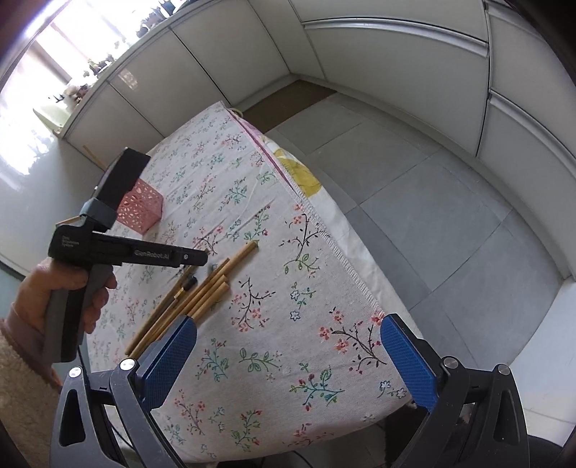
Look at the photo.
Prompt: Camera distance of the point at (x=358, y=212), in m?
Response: 0.567

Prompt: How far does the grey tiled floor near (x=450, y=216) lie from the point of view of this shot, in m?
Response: 0.454

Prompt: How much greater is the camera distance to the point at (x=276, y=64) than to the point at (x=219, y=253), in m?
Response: 0.654

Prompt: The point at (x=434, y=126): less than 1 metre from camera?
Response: Yes.

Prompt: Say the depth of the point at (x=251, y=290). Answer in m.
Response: 0.219

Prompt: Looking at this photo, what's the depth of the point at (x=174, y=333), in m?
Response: 0.088

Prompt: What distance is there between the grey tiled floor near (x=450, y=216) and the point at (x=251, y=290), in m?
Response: 0.528

